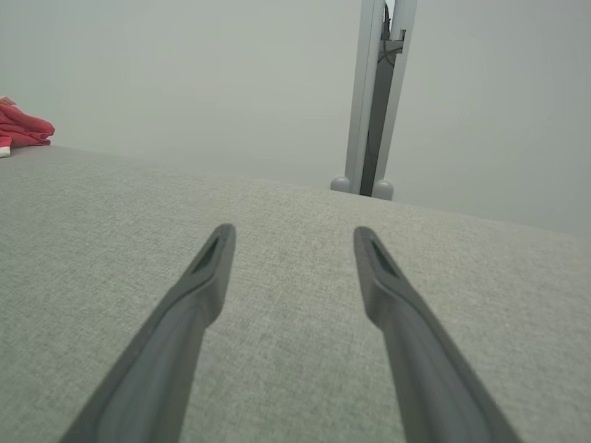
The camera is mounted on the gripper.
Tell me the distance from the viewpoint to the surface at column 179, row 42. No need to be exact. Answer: 0.60m
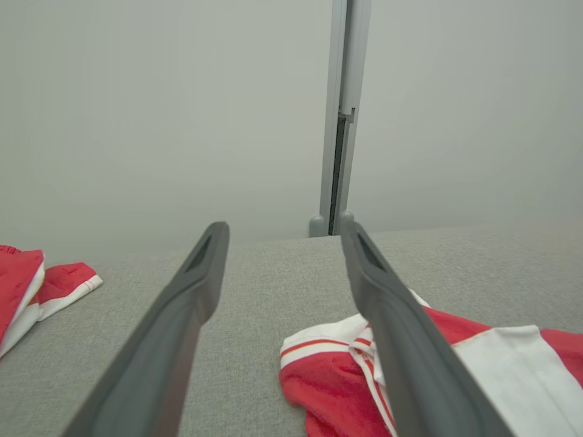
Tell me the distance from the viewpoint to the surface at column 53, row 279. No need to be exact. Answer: 0.31m
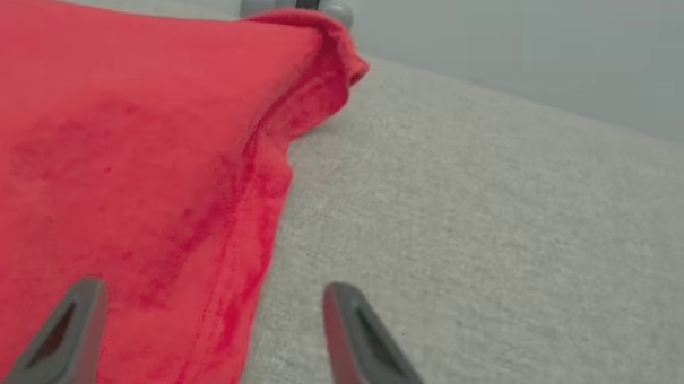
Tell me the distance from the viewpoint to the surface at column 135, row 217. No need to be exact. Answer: 0.15m
